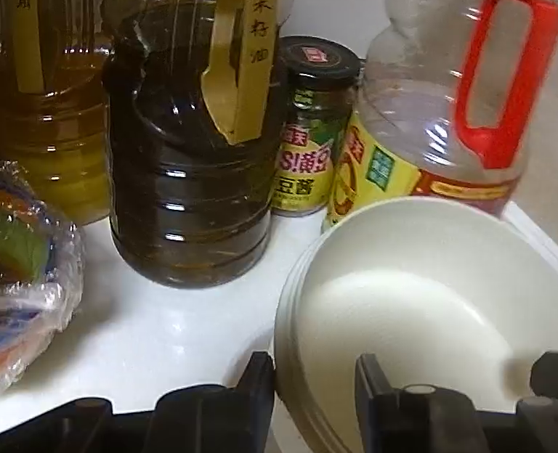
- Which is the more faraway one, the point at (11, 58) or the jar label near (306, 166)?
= jar label near (306, 166)
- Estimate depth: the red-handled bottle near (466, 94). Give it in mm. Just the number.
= 262
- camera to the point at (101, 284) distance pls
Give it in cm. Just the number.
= 34.8
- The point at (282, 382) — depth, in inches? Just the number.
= 5.7
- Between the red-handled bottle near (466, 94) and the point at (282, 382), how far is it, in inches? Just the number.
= 7.4
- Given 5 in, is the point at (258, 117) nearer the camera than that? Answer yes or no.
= No.
